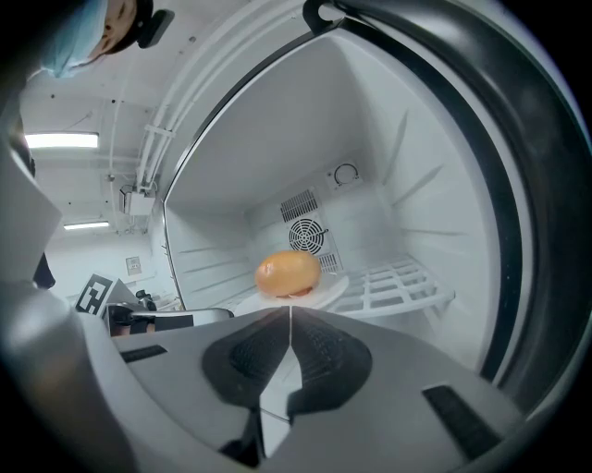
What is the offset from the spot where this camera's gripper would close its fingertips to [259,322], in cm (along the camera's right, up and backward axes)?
(-1.4, -0.2, 2.5)

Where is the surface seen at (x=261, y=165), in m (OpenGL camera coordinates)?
(-0.053, 0.125, -0.227)

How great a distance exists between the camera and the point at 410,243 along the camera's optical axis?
159mm

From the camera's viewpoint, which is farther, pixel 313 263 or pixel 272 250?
pixel 272 250

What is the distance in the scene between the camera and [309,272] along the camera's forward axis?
0.168 metres

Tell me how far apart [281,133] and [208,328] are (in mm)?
223

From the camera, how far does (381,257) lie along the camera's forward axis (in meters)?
0.233

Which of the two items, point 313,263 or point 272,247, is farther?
point 272,247

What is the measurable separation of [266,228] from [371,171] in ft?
0.879

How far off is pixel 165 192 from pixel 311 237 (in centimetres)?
31.4

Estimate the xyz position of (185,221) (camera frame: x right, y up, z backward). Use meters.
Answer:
(-0.226, 0.034, -0.256)

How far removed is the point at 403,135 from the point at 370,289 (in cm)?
15.1

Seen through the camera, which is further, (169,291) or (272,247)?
(169,291)

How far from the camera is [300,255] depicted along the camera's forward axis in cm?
17.7

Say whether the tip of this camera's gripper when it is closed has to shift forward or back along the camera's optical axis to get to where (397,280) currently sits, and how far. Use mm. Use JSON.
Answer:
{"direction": "forward", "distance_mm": 27}

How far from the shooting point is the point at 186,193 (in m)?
0.224

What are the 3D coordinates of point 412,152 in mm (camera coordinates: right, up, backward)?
(91, 64, -77)

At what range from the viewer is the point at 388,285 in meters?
0.130

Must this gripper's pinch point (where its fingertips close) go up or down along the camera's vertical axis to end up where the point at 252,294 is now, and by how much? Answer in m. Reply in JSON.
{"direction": "down", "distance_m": 0.088}

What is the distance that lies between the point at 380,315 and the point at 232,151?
0.842 ft

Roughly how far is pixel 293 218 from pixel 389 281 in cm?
22.9

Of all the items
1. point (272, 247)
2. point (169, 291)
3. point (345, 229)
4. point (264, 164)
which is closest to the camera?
point (264, 164)

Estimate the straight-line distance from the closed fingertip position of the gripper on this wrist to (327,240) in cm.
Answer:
19.7

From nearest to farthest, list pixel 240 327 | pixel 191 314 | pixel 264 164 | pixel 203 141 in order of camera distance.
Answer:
pixel 240 327 < pixel 191 314 < pixel 203 141 < pixel 264 164

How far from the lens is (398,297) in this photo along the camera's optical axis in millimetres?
100

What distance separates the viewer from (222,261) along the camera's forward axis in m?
0.305

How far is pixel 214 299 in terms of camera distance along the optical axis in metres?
0.258
